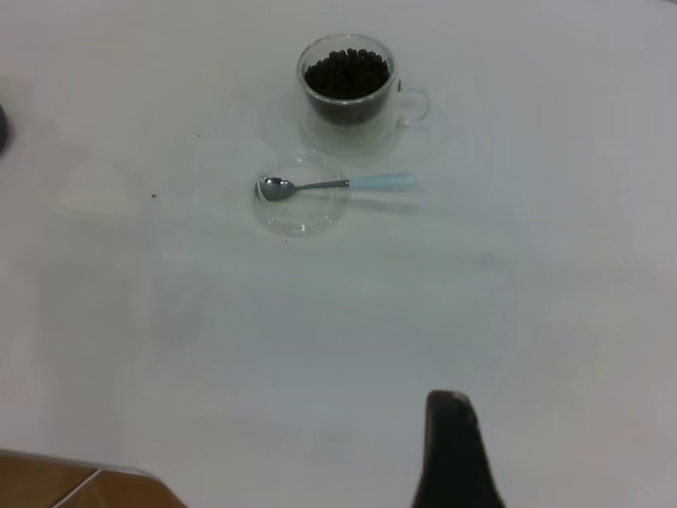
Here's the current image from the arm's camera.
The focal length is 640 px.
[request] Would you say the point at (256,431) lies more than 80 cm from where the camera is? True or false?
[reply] False.
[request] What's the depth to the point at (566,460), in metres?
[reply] Its depth is about 0.452 m.
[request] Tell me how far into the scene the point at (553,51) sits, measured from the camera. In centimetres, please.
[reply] 66.4 cm.
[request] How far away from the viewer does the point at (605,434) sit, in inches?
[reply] 18.1 in, roughly.
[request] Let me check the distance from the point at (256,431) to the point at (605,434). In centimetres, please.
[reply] Best guess: 25.0 cm.
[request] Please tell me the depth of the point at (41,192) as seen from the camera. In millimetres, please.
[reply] About 598 mm.
